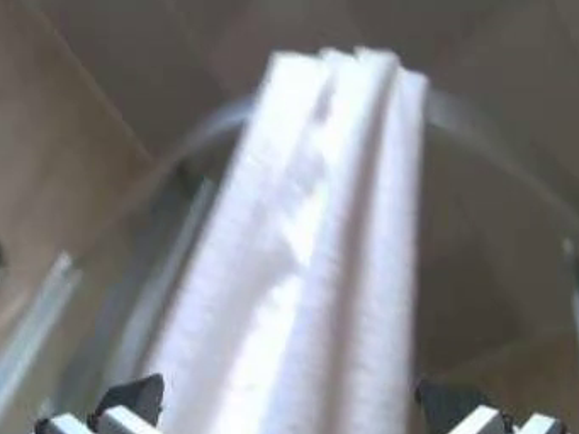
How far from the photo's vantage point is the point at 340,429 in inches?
14.88

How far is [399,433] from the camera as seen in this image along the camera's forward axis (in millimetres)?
406

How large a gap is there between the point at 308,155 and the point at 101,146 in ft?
2.762

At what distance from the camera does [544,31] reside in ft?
3.353

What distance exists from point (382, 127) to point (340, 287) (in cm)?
23.1

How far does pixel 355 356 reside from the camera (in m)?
0.421

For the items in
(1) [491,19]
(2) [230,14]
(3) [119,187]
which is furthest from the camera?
(3) [119,187]

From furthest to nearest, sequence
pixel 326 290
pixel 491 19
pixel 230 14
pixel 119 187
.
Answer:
pixel 119 187
pixel 230 14
pixel 491 19
pixel 326 290

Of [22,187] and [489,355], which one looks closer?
[22,187]

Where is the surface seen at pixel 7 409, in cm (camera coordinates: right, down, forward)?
(-47.1, 24.1, 90.4)

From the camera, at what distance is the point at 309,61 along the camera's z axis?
0.753 m

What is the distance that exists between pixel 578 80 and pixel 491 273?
37.9cm

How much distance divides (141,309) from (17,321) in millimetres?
462

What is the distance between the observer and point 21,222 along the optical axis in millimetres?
1070

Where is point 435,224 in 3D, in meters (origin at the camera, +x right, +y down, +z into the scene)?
(0.325, 0.013, 1.252)

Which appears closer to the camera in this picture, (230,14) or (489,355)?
(230,14)

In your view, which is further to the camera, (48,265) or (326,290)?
(48,265)

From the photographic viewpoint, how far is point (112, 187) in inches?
49.94

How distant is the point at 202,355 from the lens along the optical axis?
1.364 feet

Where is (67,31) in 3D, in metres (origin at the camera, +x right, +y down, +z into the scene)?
(-0.516, -0.324, 1.261)

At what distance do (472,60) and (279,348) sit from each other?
2.699ft

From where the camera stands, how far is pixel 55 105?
47.95 inches

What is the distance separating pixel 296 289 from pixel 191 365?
94 millimetres
